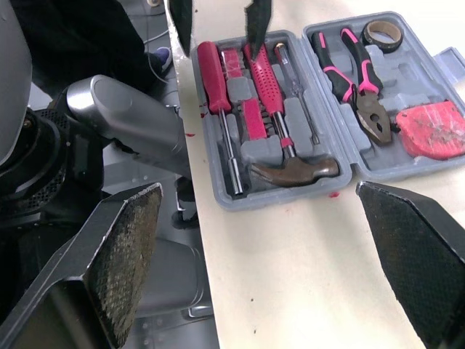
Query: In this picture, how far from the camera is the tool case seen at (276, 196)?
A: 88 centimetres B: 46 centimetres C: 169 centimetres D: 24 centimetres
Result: D
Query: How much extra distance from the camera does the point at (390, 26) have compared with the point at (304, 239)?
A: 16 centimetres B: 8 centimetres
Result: B
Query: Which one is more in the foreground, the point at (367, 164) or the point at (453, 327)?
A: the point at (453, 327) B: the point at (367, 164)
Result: A
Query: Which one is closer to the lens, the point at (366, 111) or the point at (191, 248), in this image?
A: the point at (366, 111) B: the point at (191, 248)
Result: A
